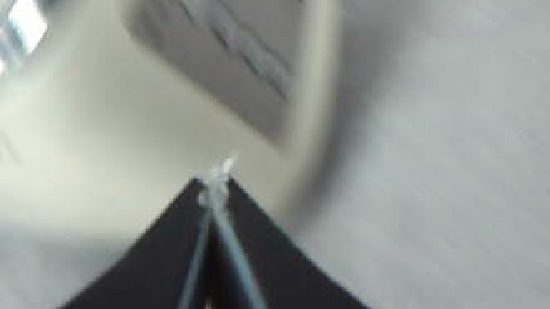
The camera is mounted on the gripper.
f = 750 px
1. Give me the side offset to the toaster, measured from the fingertips. Measure in millimetres.
left 35
